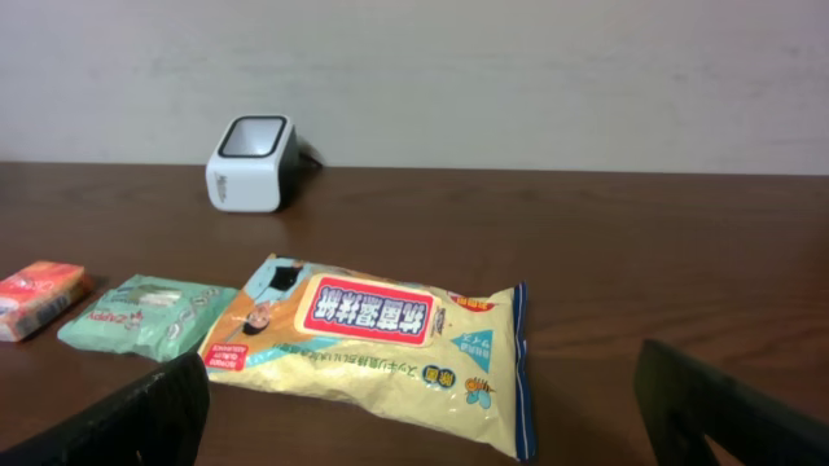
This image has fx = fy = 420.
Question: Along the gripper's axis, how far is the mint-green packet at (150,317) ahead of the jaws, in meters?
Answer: That'd be 0.177 meters.

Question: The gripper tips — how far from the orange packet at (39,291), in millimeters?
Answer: It's 393 millimeters.

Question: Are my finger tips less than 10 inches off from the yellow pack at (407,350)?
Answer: Yes

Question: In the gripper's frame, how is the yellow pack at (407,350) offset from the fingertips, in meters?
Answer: Shift 0.003 meters left, 0.100 meters down and 0.130 meters forward.

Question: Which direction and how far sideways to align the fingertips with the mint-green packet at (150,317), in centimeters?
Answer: Something like 19.1 centimeters left.

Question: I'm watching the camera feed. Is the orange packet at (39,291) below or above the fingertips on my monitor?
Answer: In the photo, the orange packet at (39,291) is above the fingertips.

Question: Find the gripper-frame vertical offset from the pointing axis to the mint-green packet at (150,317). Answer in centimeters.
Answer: It's 11.3 centimeters down in the gripper's frame.

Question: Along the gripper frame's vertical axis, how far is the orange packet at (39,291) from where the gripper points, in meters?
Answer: The gripper should go 0.116 meters down.

